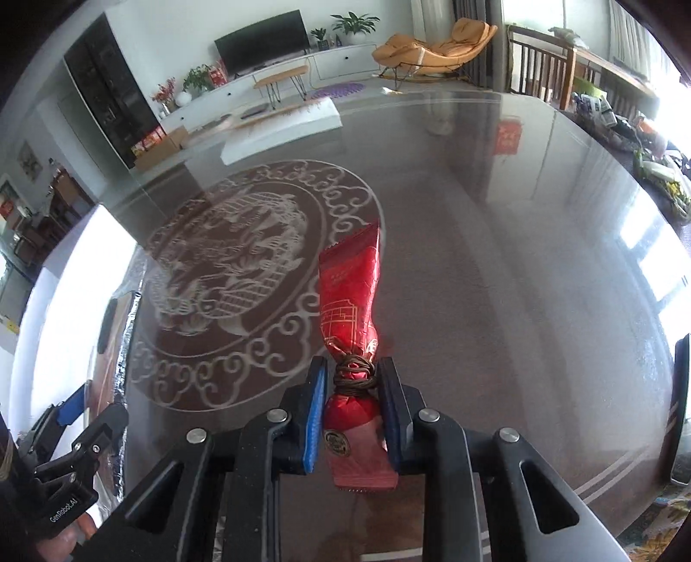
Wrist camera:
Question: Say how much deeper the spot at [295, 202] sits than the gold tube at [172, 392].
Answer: not in this picture

Question: Looking at this photo, what's the depth of the spot at [303, 180]?
Answer: 30.2cm

Question: How much depth separates the spot at [454, 515] from the spot at [149, 373]?
Answer: 16.6cm

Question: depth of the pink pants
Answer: not in frame

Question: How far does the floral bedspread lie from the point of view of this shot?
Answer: no floral bedspread visible

Question: What is the distance between the camera and the red foil packet?
Answer: 12.3cm

